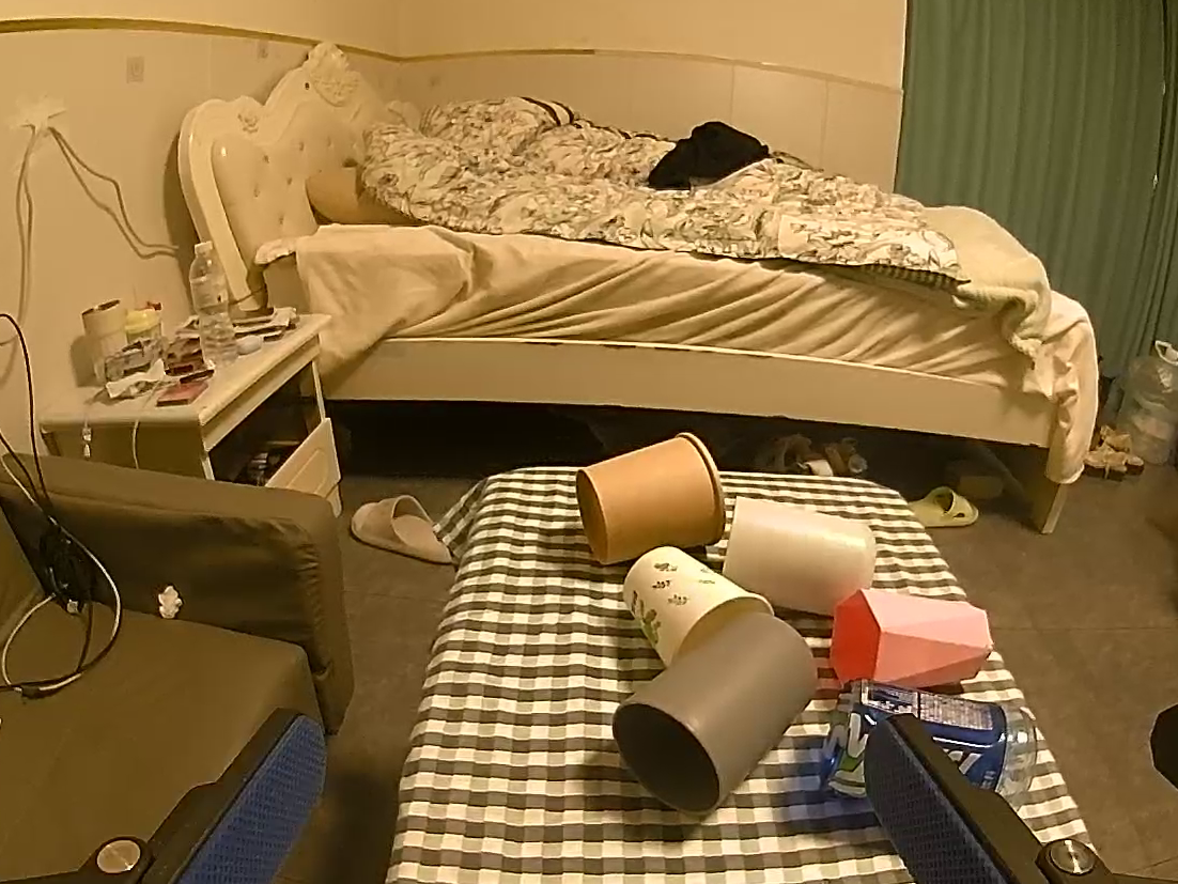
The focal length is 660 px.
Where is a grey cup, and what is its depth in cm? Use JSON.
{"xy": [714, 712], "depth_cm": 29.9}
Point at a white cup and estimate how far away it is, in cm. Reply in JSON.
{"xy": [679, 601], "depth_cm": 37.2}
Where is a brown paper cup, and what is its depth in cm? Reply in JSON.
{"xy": [661, 495], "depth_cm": 45.6}
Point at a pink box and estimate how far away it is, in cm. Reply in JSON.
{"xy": [886, 635], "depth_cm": 35.1}
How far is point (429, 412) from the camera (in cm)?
175.1
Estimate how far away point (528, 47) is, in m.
2.120
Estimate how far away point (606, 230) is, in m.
1.279
